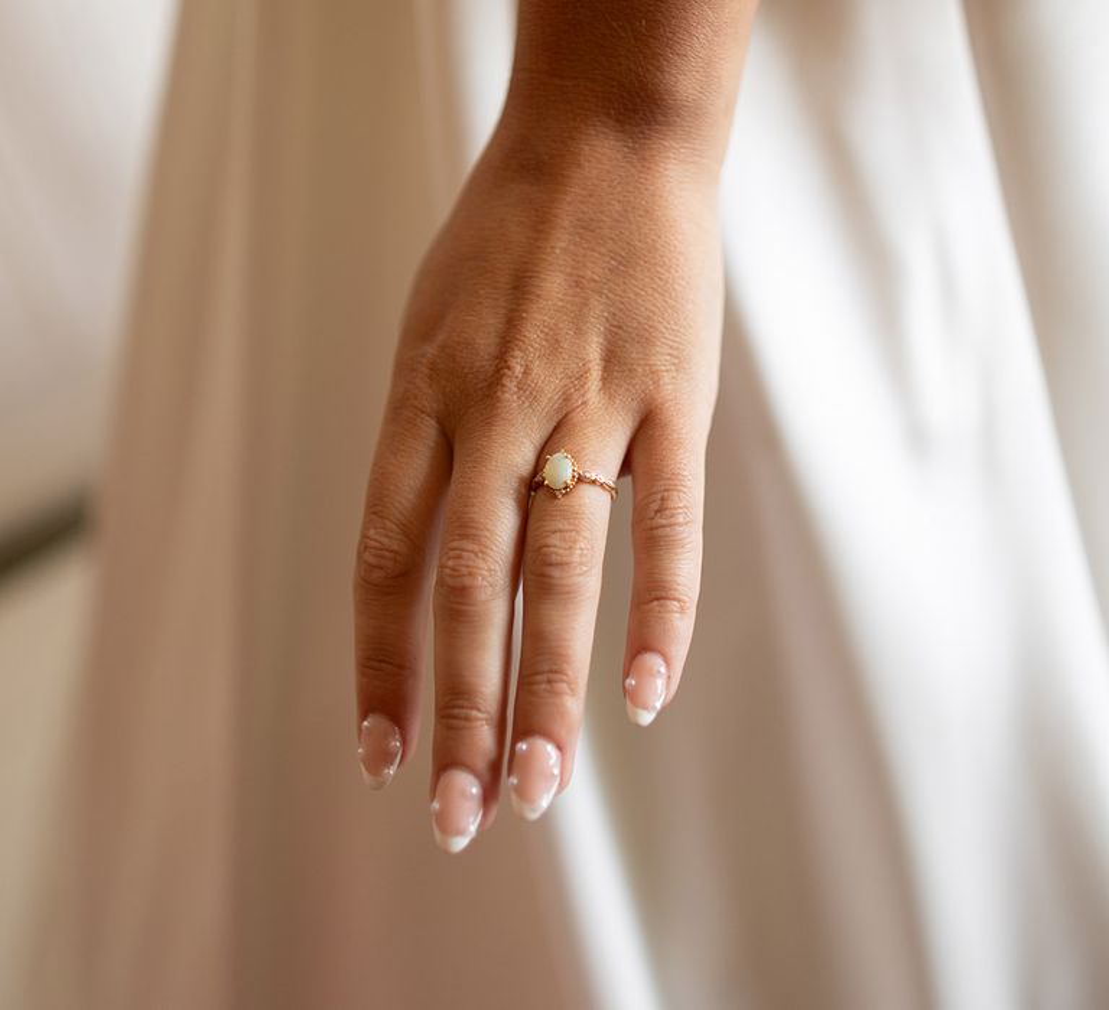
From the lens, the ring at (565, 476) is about 390 millimeters away.
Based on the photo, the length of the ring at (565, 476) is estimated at 19 millimeters.
